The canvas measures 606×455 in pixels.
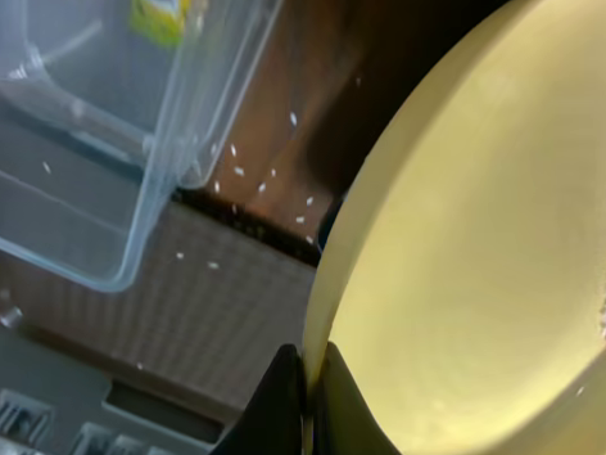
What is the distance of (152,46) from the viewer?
0.220 m

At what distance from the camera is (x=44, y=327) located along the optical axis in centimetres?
45.3

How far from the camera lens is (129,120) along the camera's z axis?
25.5 centimetres

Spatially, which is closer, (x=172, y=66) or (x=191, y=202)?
(x=172, y=66)

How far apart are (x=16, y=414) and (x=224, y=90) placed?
0.437 metres

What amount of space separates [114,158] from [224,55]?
10.3 centimetres

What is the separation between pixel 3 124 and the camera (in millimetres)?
242

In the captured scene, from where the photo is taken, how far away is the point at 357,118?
0.747ft

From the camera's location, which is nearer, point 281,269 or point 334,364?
point 334,364

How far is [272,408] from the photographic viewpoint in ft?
0.212

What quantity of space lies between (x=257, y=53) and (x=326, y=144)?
63 millimetres

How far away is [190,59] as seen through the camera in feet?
0.720

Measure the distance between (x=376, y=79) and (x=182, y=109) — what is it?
11.2 centimetres

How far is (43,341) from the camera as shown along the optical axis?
1.526 feet

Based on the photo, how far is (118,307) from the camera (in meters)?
0.400

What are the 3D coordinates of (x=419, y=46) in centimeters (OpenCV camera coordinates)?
(5.5, -8.6, 19.7)

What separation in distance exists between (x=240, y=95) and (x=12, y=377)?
44.1cm

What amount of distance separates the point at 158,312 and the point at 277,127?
0.237 m

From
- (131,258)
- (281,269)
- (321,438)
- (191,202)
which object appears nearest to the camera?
(321,438)

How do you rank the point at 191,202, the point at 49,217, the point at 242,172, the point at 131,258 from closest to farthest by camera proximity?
the point at 131,258
the point at 49,217
the point at 242,172
the point at 191,202

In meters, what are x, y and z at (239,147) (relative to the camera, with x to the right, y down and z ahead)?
(-0.039, -0.049, 0.255)

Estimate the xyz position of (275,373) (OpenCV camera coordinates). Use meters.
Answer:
(-0.005, 0.027, 0.077)

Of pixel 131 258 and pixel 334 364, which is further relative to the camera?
pixel 131 258
